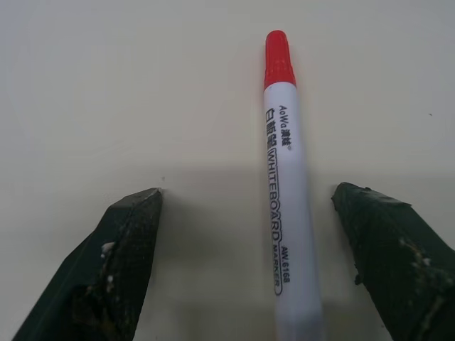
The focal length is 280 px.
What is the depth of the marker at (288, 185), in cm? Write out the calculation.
Physical size ≈ 1.4 cm
Edge pixels: (269, 187), (307, 184)
Size in pixels = sqrt((307 - 269)^2 + (187 - 184)^2) = 38 px
Depth = focal length * physical size / size in pixels = 280 * 1.4 / 38 = 10.3 cm
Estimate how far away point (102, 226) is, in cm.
6.8
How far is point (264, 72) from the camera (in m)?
0.133
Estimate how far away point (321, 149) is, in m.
0.117
